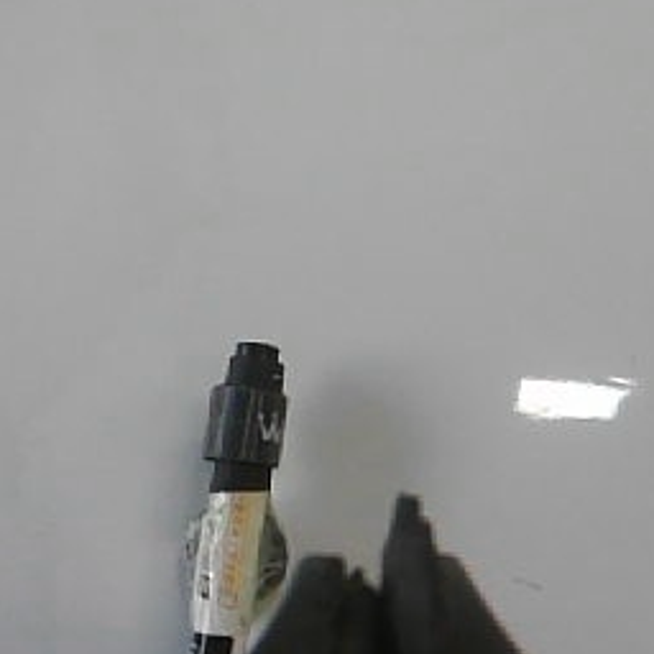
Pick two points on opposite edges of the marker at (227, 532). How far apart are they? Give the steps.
Actual size ~ 2.3 cm
Edges: (198, 530), (279, 536)
Apparent size = sqrt((279 - 198)**2 + (536 - 530)**2) = 81 px
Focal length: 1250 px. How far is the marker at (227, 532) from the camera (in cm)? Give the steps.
Distance = focal length * actual size / apparent size = 1250 * 2.3 / 81 = 35.5 cm
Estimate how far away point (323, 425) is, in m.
0.373
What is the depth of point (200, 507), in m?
0.371
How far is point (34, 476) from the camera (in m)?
0.373
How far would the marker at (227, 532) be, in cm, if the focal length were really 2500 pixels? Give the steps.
Distance = focal length * actual size / apparent size = 2500 * 2.3 / 81 = 71.0 cm
